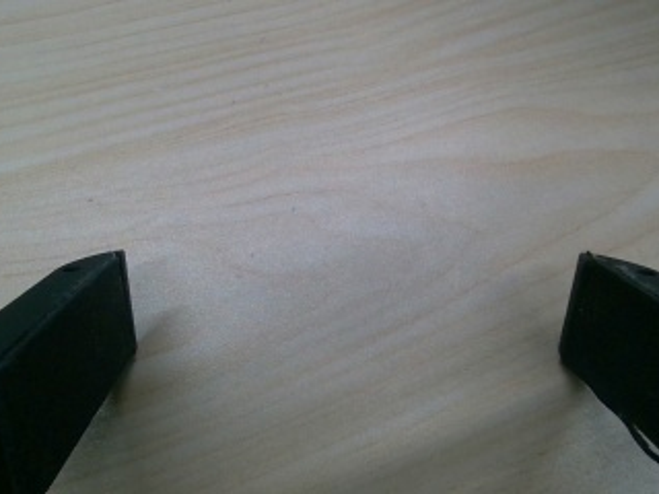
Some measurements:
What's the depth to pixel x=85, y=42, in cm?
Roughly 14cm from the viewpoint.

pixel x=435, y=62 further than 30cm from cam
no

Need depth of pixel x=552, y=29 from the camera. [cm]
15cm, roughly.

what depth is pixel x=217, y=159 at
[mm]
120mm, roughly.

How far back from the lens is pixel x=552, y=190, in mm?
That's 120mm.

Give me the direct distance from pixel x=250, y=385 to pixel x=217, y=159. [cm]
I get 6cm.

